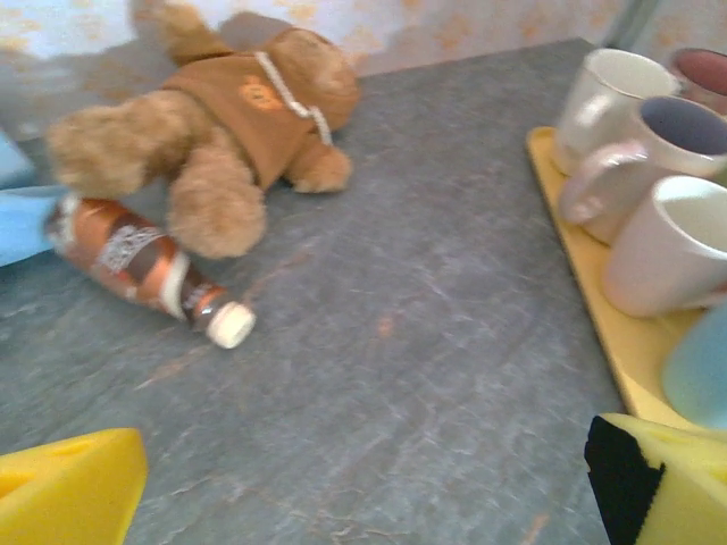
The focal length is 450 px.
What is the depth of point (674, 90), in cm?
41.0
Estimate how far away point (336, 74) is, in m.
0.45
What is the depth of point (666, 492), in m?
0.07
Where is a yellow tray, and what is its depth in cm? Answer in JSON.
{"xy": [637, 345], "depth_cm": 36.8}
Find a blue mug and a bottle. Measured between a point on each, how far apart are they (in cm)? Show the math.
Blue mug: pixel (695, 368), depth ≈ 31.0 cm
Bottle: pixel (119, 249), depth ≈ 31.3 cm
Difference in the image plane ≈ 41.3 cm
Depth difference = 31.3 - 31.0 = 0.3 cm
Total distance = sqrt(difference in the image plane^2 + depth difference^2) = sqrt(41.3^2 + 0.3^2) = 41.3 cm
